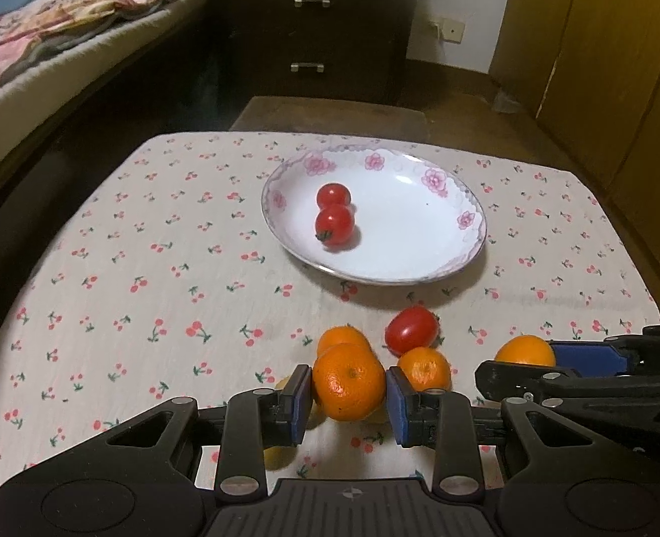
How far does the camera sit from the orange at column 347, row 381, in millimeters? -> Its depth is about 143mm.
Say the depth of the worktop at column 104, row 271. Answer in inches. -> Estimated at 10.7in.
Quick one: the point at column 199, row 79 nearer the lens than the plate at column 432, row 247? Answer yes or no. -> no
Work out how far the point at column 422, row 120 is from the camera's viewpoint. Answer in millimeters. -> The camera is 539mm from the point at column 422, row 120.
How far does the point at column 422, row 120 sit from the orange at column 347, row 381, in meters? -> Just about 0.502m.
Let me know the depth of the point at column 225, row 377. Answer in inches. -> Approximately 8.8in.
